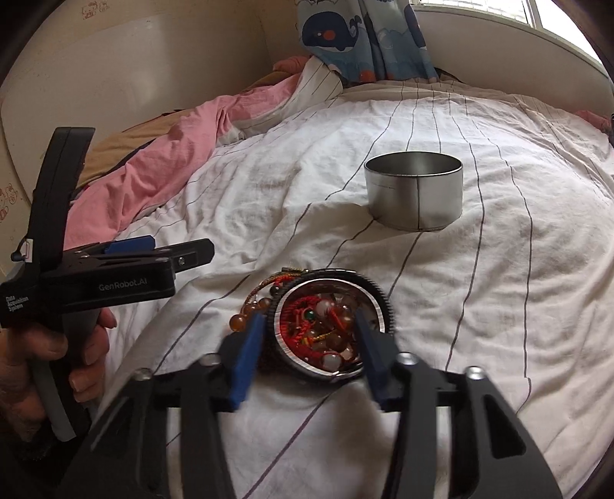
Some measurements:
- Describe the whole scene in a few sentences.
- A rumpled white sheet with thin dark stripes covers a bed-like surface, with a round metal container and a bundle of beads and bangles lying on it. A hand holds a black device on the left, and black gripper fingers reach in from the bottom. Pink cloth and a patterned blue curtain are visible toward the back.
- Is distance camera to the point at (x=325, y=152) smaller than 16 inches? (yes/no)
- Yes
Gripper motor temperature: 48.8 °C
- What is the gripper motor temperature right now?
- The gripper motor temperature is 48.8 °C.
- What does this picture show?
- It shows a robotic gripper around a bundle of beaded jewelry and bangles on a striped white sheet, with a metal container behind it.
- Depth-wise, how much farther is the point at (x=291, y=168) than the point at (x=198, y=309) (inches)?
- Approximately 6.0 inches.
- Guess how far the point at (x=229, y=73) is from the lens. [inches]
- I'd estimate 31.9 inches.
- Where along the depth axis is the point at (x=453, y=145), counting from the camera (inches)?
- The camera is 11.8 inches from the point at (x=453, y=145).
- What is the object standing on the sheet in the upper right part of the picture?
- It is a round, silver-colored metal container with an open top.
